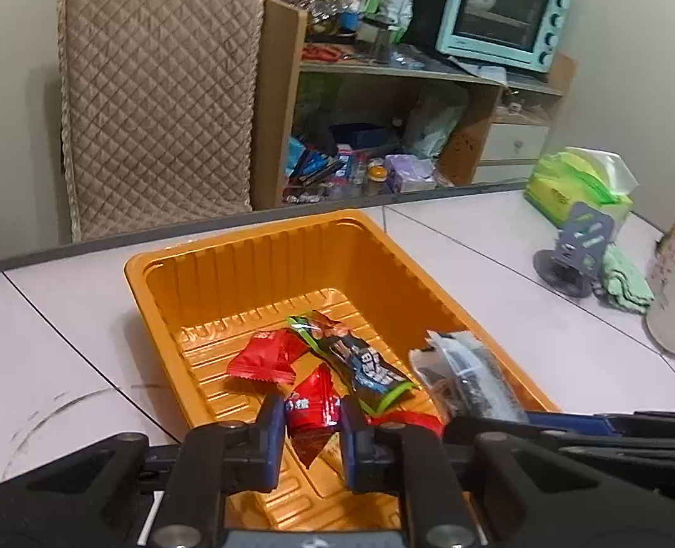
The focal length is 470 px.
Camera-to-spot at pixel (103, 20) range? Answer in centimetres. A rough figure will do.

74 centimetres

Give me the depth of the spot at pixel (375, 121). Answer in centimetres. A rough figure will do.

143 centimetres

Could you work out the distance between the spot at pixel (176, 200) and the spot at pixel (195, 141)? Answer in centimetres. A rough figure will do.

15 centimetres

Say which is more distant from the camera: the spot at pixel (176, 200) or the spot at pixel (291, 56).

the spot at pixel (176, 200)

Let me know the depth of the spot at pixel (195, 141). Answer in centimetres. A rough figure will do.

99 centimetres

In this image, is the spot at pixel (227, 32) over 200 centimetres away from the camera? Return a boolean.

false

